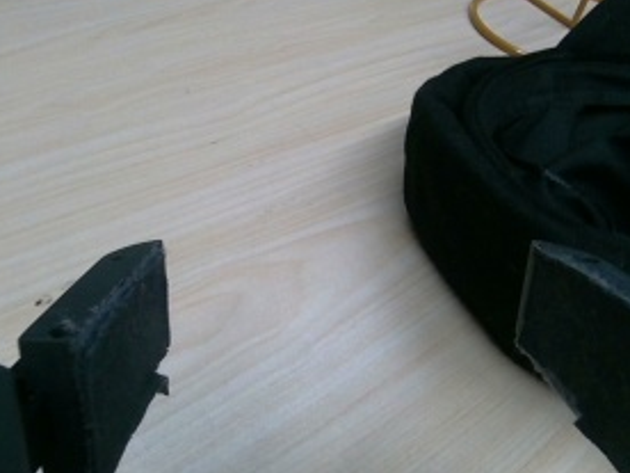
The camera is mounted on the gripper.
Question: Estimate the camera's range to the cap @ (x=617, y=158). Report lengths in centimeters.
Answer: It's 20.0 centimeters away.

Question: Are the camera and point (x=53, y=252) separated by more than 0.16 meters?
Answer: yep

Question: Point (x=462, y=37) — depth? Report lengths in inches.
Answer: Point (x=462, y=37) sits about 15.0 inches away.

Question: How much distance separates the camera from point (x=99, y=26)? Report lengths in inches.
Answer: Somewhere near 13.7 inches.

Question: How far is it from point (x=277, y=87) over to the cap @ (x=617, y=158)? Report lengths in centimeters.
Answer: Somewhere around 19.4 centimeters.

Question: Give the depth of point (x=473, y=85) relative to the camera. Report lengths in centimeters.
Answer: 23.8 centimeters from the camera.

